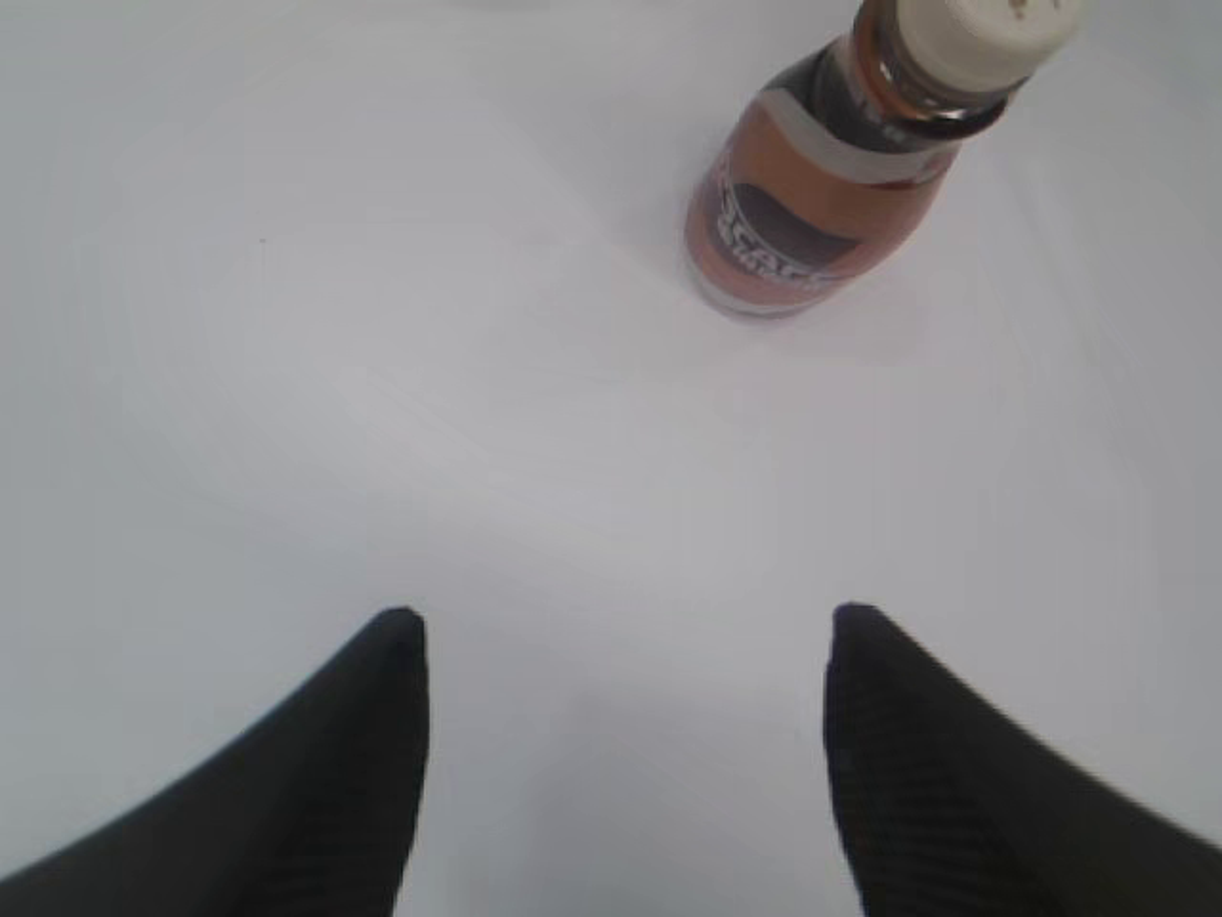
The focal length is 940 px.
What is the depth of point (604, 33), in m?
0.324
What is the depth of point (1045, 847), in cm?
6.9
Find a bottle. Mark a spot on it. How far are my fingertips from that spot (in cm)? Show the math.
Where the fingertips would meet: at (629, 675), depth ≈ 12.0 cm
Bottle: at (829, 170), depth ≈ 22.0 cm
Forward = object depth - fingertip depth = 22.0 - 12.0 = 10.0 cm
Right of the fingertips ≈ 4.9 cm
Down from the fingertips ≈ -9.2 cm
Distance = √(forward² + right² + down²) = √(10.0² + 4.9² + (-9.2)²) = 14.4 cm
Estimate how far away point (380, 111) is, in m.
0.311
